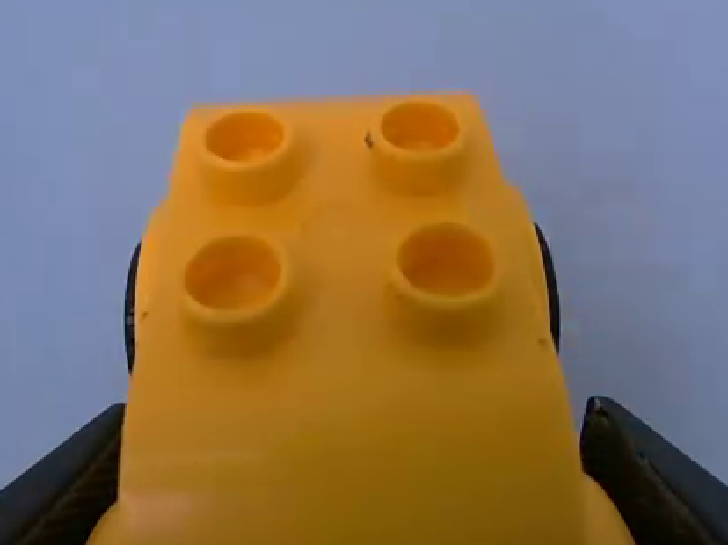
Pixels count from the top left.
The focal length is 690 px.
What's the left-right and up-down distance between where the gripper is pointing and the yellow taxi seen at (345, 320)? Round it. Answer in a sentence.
That's 0.00 meters left and 0.03 meters up.
